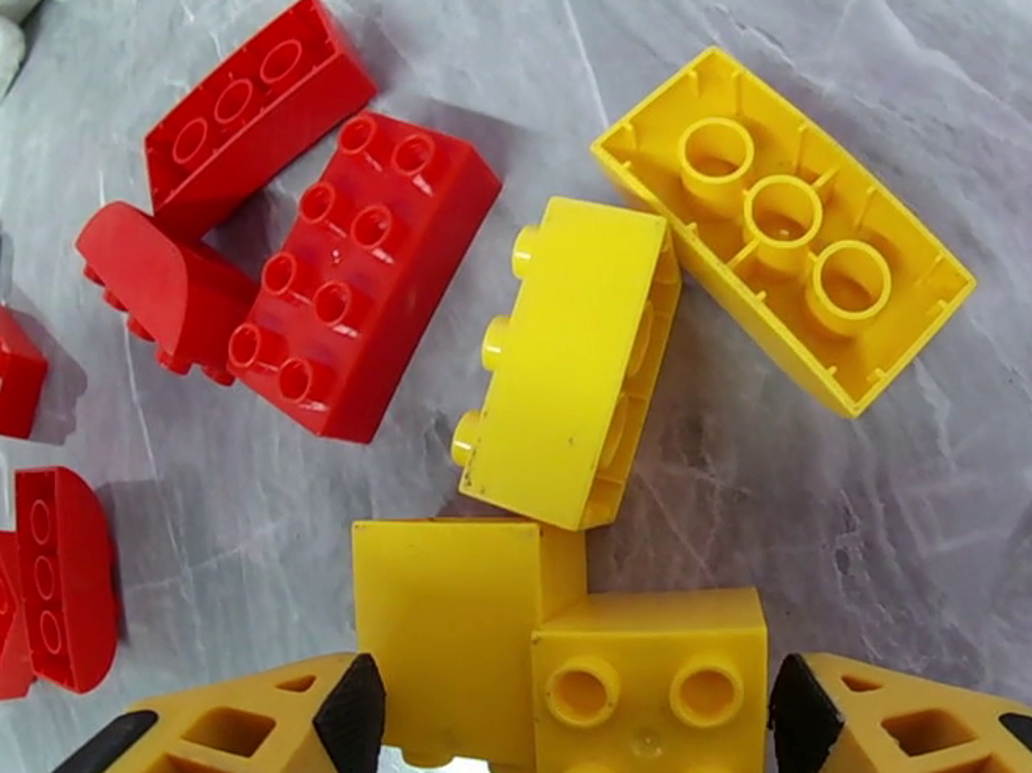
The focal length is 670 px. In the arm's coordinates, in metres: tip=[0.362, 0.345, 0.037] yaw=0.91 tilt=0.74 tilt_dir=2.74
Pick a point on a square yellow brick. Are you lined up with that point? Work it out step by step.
Square yellow brick: at (650, 728)
Where the gripper would land, going straight down: (588, 690)
Gap right in the picture ≈ 0.010 m
Gap up in the picture ≈ -0.003 m
Picture right, in the arm's axes = (cos(yaw), sin(yaw)) = (cos(0.91), sin(0.91)) = (0.614, 0.790)
Picture up, in the arm's axes = (-sin(yaw), cos(yaw)) = (-0.790, 0.614)
Move = gap right · picture right + gap up · picture up = 0.010 · (0.614, 0.790) + (-0.003) · (-0.790, 0.614) = (0.009, 0.006) m
New position = tip + move = (0.362, 0.345) + (0.009, 0.006) = (0.371, 0.351) m
Length of the move = √(0.009² + 0.006²) = 0.011 m
Lined up (within 0.02 m)? 0.011 < 0.02, so yes
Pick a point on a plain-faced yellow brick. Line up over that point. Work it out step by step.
Plain-faced yellow brick: at (456, 617)
Where the gripper would land, going straight down: (588, 690)
Gap right in the picture ≈ -0.019 m
Gap up in the picture ≈ 0.012 m
Picture right, in the arm's axes = (cos(yaw), sin(yaw)) = (cos(0.91), sin(0.91)) = (0.614, 0.790)
Picture up, in the arm's axes = (-sin(yaw), cos(yaw)) = (-0.790, 0.614)
Move = gap right · picture right + gap up · picture up = -0.019 · (0.614, 0.790) + 0.012 · (-0.790, 0.614) = (-0.021, -0.008) m
New position = tip + move = (0.362, 0.345) + (-0.021, -0.008) = (0.341, 0.337) m
Length of the move = √((-0.021)² + (-0.008)²) = 0.022 m
Lined up to begin with (within 0.02 m)? 0.022 ≥ 0.02, so no
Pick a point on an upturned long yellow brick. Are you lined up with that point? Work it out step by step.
Upturned long yellow brick: at (783, 227)
Where the gripper would land, going straight down: (588, 690)
Gap right in the picture ≈ 0.033 m
Gap up in the picture ≈ 0.074 m
Picture right, in the arm's axes = (cos(yaw), sin(yaw)) = (cos(0.91), sin(0.91)) = (0.614, 0.790)
Picture up, in the arm's axes = (-sin(yaw), cos(yaw)) = (-0.790, 0.614)
Move = gap right · picture right + gap up · picture up = 0.033 · (0.614, 0.790) + 0.074 · (-0.790, 0.614) = (-0.038, 0.072) m
New position = tip + move = (0.362, 0.345) + (-0.038, 0.072) = (0.324, 0.417) m
Length of the move = √((-0.038)² + 0.072²) = 0.081 m
Lined up (within 0.02 m)? 0.081 ≥ 0.02, so no
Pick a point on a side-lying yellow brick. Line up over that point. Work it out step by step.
Side-lying yellow brick: at (572, 360)
Where the gripper would land, going straight down: (588, 690)
Gap right in the picture ≈ -0.001 m
Gap up in the picture ≈ 0.049 m
Picture right, in the arm's axes = (cos(yaw), sin(yaw)) = (cos(0.91), sin(0.91)) = (0.614, 0.790)
Picture up, in the arm's axes = (-sin(yaw), cos(yaw)) = (-0.790, 0.614)
Move = gap right · picture right + gap up · picture up = -0.001 · (0.614, 0.790) + 0.049 · (-0.790, 0.614) = (-0.039, 0.029) m
New position = tip + move = (0.362, 0.345) + (-0.039, 0.029) = (0.323, 0.374) m
Length of the move = √((-0.039)² + 0.029²) = 0.049 m
Lined up to begin with (within 0.02 m)? 0.049 ≥ 0.02, so no
